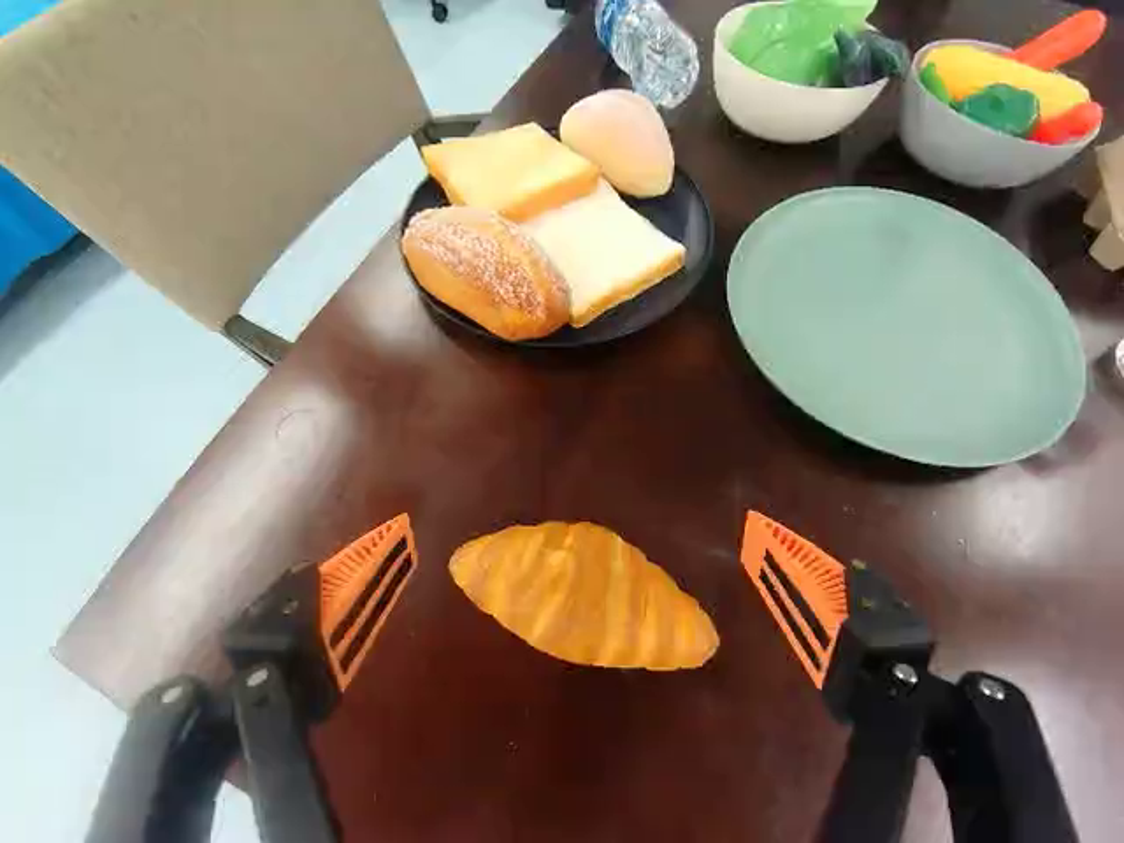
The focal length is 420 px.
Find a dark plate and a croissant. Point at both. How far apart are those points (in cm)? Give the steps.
Dark plate: at (680, 215), depth ≈ 36.6 cm
Croissant: at (568, 587), depth ≈ 20.3 cm
Difference across the image ≈ 28.2 cm
Depth difference = 36.6 - 20.3 = 16.3 cm
Straight-line distance = √(difference across the image² + depth difference²) = √(28.2² + 16.3²) = 32.6 cm
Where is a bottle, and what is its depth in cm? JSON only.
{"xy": [645, 43], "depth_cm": 41.8}
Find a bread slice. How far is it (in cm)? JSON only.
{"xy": [606, 250], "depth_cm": 33.0}
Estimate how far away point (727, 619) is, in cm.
23.9
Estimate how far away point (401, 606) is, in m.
0.243
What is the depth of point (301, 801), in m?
0.080
